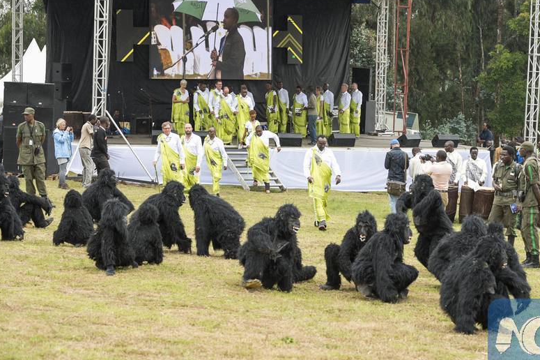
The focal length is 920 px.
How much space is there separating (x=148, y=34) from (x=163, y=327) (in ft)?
68.4

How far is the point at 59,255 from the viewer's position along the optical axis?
507 inches

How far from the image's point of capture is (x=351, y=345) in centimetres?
884

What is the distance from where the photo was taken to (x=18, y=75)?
28909 millimetres

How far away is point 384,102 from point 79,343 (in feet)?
83.0

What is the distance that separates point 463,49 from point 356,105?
21.0 meters

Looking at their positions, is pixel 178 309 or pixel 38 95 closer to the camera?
pixel 178 309

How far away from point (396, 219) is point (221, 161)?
10.6 m

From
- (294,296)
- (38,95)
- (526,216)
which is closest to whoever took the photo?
(294,296)

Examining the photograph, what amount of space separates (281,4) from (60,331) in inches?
901

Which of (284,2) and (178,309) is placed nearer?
(178,309)

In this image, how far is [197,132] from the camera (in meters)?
25.8

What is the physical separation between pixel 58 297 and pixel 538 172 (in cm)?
742

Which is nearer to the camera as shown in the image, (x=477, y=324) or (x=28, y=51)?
(x=477, y=324)

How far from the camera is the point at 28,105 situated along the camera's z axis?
837 inches

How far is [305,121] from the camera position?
29.2 meters

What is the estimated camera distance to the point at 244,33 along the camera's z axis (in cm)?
2895

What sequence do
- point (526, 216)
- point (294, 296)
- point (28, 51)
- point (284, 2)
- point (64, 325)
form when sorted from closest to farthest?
point (64, 325)
point (294, 296)
point (526, 216)
point (284, 2)
point (28, 51)

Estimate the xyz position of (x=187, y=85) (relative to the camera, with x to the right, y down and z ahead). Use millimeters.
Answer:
(-2616, -2980, 29248)

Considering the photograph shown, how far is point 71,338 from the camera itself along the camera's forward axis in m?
8.51

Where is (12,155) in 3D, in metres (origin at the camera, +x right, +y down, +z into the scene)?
(-5.80, -0.56, 20.96)

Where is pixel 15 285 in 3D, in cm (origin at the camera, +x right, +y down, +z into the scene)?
(-298, 124, 1088)

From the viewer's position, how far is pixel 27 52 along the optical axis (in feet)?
118
